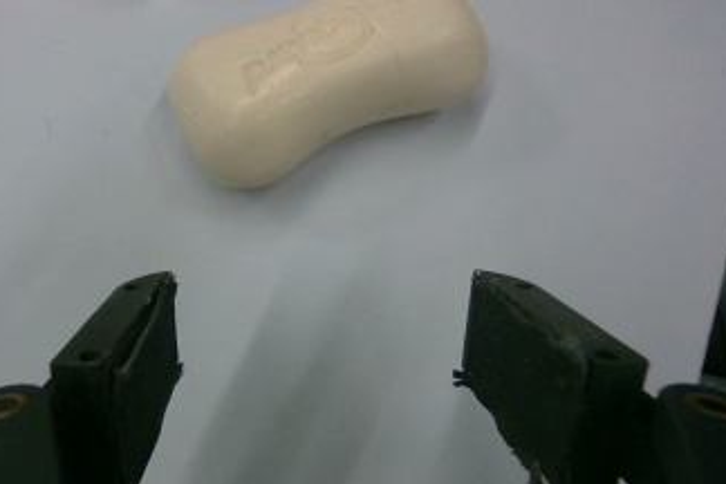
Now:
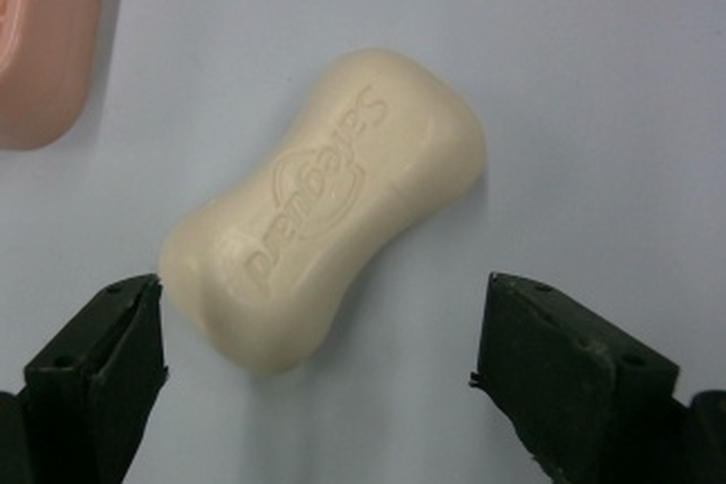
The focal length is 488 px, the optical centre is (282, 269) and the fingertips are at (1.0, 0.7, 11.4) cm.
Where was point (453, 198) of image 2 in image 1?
[446, 92]
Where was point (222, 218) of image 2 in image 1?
[240, 30]
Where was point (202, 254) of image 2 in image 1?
[213, 49]
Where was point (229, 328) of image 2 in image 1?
[210, 109]
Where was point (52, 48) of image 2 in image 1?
out of view
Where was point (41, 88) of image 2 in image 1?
out of view
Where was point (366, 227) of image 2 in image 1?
[360, 75]
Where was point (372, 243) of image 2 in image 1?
[362, 108]
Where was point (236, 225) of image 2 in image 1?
[250, 38]
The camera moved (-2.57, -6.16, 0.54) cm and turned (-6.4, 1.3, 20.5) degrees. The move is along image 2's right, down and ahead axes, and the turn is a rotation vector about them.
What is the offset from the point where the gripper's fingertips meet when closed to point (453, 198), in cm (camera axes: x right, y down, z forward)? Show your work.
Same point in image 1: (446, 92)
Lens distortion: small
Corrected for the turn = (446, 92) rotated by (6.4, -1.3, -20.5) degrees = (357, -18)
Parallax in y = -18 − 198 = -216 px
Pixels from centre = -18 − 269 = -287 px
Depth = (focal length × move down − pixels from centre × move ahead) ÷ parallax = (488 × (-6.16) − (-287) × 0.54) ÷ (-216) = (-3006.08 − (-154.98)) ÷ (-216) = -2851.1 ÷ (-216) = 13.2 cm
Right of the camera = (x − centre x) × depth ÷ focal length = (453 − 282) × 13.2 ÷ 488 = 4.6 cm
Down from the camera = (y − centre y) × depth ÷ focal length = (198 − 269) × 13.2 ÷ 488 = -1.9 cm
Offset = (right, down, depth) − fingertips = (4.6, -1.9, 13.2) − (1.0, 0.7, 11.4) = (3.6, -2.6, 1.8) cm
Would closing now pinch that exact spot? no
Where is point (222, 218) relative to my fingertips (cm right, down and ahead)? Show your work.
Same point in image 1: (240, 30)
Lens distortion: small
Corrected for the turn = (240, 30) rotated by (6.4, -1.3, -20.5) degrees = (130, -7)
Parallax in y = -7 − 218 = -225 px
Pixels from centre = -7 − 269 = -276 px
Depth = (focal length × move down − pixels from centre × move ahead) ÷ parallax = (488 × (-6.16) − (-276) × 0.54) ÷ (-225) = (-3006.08 − (-149.04)) ÷ (-225) = -2857.04 ÷ (-225) = 12.7 cm
Right of the camera = (x − centre x) × depth ÷ focal length = (222 − 282) × 12.7 ÷ 488 = -1.6 cm
Down from the camera = (y − centre y) × depth ÷ focal length = (218 − 269) × 12.7 ÷ 488 = -1.3 cm
Offset = (right, down, depth) − fingertips = (-1.6, -1.3, 12.7) − (1.0, 0.7, 11.4) = (-2.6, -2.0, 1.3) cm
Would closing now pinch that exact spot? no
